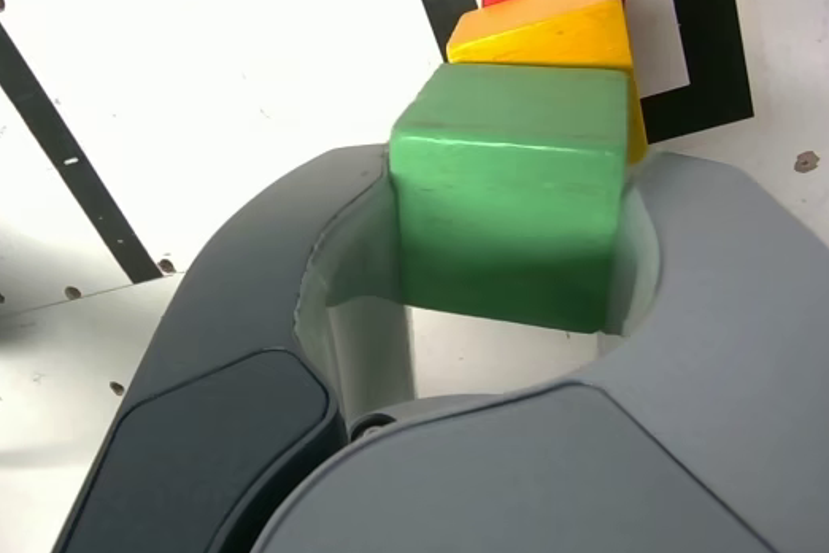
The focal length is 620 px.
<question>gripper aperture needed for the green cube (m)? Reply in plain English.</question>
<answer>Maybe 0.037 meters.</answer>
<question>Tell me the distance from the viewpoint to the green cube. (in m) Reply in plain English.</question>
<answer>About 0.099 meters.</answer>
